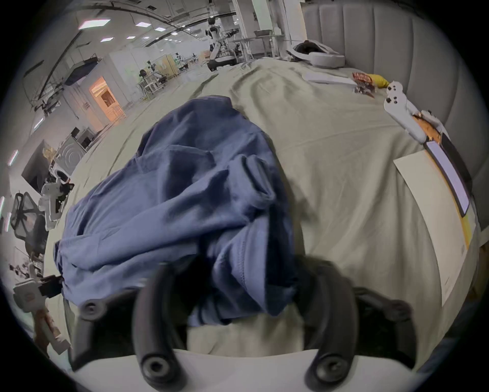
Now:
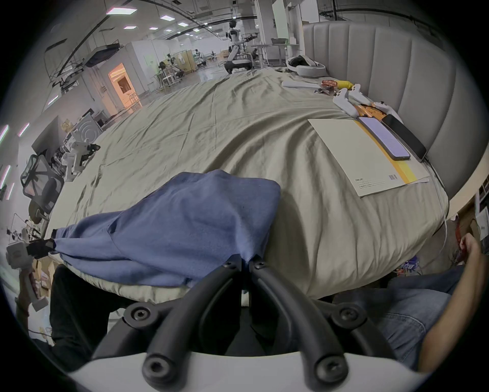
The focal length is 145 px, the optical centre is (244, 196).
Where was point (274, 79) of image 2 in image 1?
[285, 70]
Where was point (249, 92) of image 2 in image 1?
[259, 91]
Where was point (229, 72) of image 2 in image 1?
[213, 71]
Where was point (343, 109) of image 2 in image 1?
[406, 126]
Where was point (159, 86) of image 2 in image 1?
[142, 95]
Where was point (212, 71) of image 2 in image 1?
[195, 72]
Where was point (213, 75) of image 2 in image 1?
[197, 77]
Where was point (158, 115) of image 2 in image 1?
[124, 142]
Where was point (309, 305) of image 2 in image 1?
on the gripper
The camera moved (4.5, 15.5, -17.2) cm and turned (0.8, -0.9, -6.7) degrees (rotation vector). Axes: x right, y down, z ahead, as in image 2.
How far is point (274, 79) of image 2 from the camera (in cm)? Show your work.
Match in image 1: (285, 70)
Lens distortion: too large to triangulate
Depth ≈ 50.9 cm
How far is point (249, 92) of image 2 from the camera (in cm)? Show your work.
Match in image 1: (259, 91)
Lens distortion: too large to triangulate
Depth ≈ 43.2 cm
